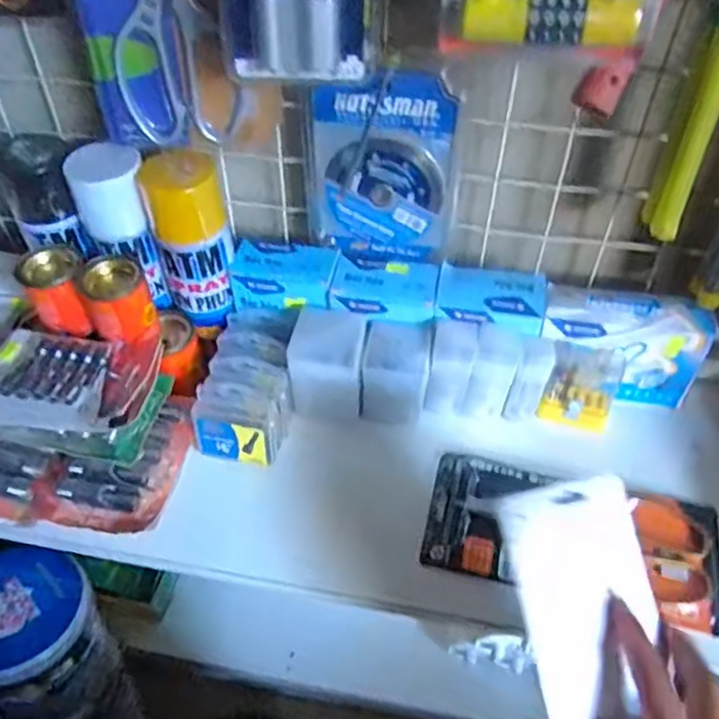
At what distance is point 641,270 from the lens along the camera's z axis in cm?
62.2

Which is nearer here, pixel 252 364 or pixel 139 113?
pixel 139 113

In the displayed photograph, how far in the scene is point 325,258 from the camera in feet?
1.978

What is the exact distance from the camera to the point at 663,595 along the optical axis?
1.707 ft

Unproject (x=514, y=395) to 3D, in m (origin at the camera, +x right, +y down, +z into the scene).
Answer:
(0.139, 0.033, 0.592)

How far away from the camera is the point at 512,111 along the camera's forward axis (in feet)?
1.798

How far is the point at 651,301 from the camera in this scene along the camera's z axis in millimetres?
572

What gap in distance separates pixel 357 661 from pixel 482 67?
2.114ft

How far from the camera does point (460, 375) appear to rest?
581 millimetres

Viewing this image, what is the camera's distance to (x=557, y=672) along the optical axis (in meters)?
0.356

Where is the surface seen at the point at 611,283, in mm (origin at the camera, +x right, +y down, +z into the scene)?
(244, -74, 638)

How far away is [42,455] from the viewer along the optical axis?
557 millimetres

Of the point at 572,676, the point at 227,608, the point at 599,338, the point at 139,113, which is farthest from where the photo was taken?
the point at 227,608

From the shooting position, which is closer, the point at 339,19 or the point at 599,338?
the point at 339,19

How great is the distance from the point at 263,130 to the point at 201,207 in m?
0.082

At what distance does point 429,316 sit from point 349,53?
0.772 ft

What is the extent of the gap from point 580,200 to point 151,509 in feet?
1.510

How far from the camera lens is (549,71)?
527mm

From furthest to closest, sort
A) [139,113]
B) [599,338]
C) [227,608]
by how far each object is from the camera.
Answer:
[227,608]
[599,338]
[139,113]

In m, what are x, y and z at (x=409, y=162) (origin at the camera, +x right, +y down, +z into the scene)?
(0.041, -0.164, 0.549)

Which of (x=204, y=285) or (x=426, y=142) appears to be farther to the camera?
(x=204, y=285)

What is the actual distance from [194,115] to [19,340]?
0.252 m

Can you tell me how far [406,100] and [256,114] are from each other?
0.383ft
